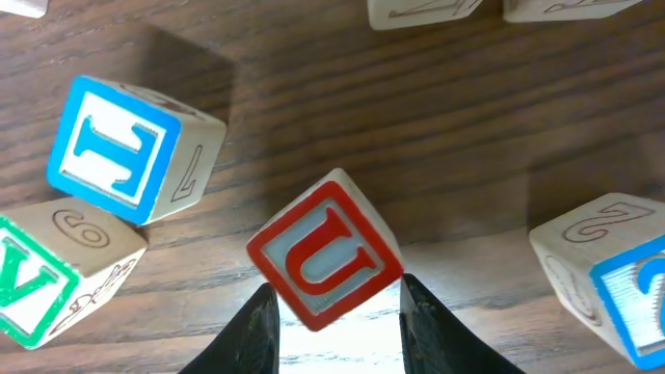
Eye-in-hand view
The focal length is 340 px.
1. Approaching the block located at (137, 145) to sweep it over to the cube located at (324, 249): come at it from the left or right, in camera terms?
left
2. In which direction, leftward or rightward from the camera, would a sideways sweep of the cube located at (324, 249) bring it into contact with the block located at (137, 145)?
leftward
